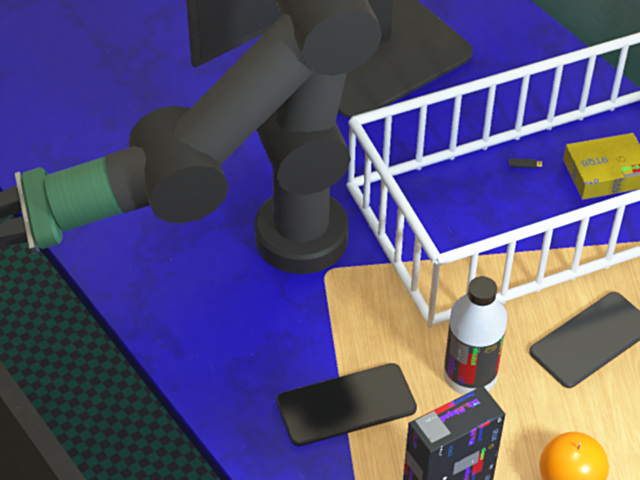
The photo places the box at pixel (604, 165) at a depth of 1.82 m.
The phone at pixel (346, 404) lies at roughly 1.61 m from the camera.
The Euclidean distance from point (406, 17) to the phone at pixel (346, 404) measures 0.64 m.
